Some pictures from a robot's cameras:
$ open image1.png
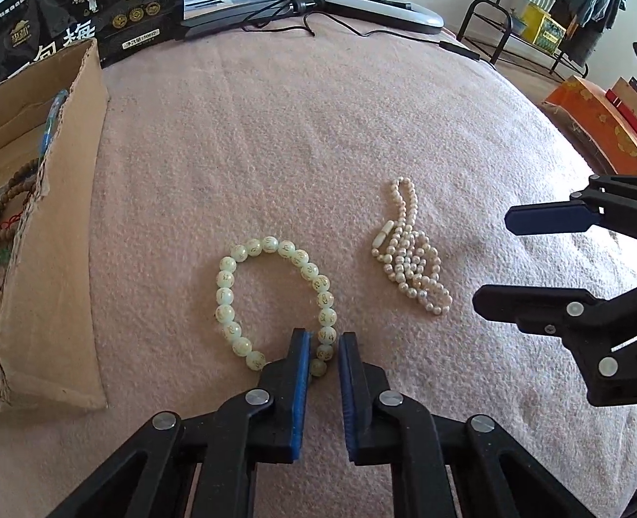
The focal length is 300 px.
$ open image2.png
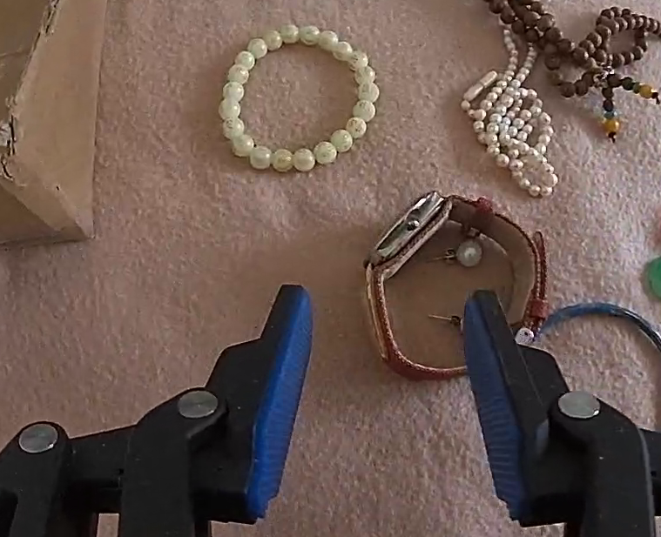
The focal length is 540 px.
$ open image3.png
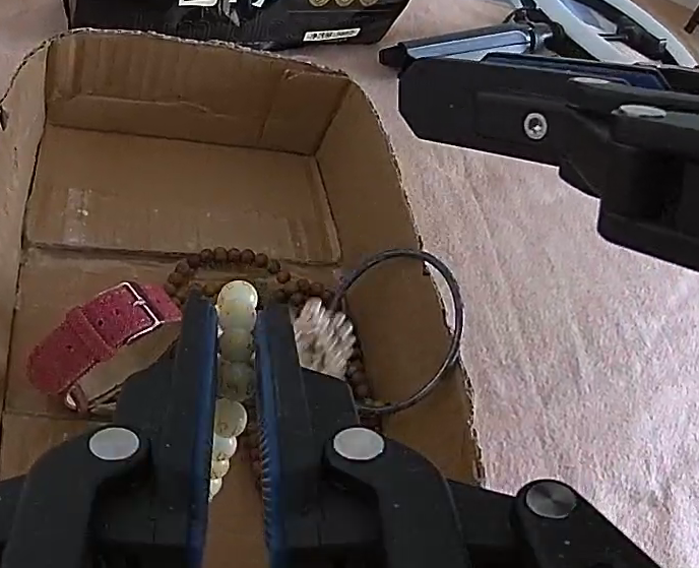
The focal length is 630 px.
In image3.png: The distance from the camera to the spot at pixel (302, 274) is 30.4 cm.
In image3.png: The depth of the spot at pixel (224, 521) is 22.8 cm.
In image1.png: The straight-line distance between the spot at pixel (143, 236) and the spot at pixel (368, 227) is 11.4 cm.
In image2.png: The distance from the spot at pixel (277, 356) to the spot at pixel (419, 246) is 8.1 cm.
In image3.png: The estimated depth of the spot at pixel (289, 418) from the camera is 9.2 cm.
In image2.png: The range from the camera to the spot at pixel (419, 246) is 16.4 cm.
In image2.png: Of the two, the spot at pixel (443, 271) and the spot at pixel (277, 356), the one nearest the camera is the spot at pixel (277, 356).
